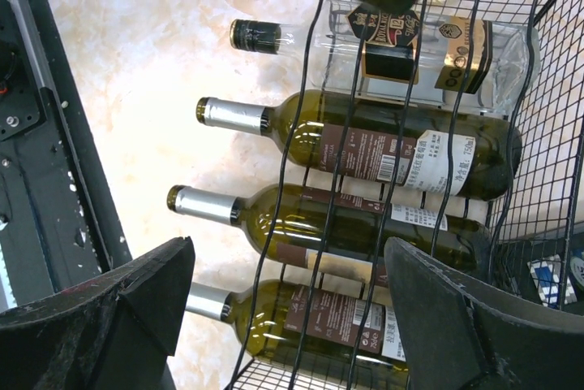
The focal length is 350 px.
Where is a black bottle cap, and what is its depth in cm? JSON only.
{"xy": [255, 36], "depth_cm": 34.7}
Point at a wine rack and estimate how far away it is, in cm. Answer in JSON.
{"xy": [530, 217], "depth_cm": 34.2}
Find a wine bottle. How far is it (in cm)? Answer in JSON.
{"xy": [480, 138], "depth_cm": 28.5}
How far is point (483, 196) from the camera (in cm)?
30.3
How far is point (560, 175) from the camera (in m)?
0.34
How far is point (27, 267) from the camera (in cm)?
42.2
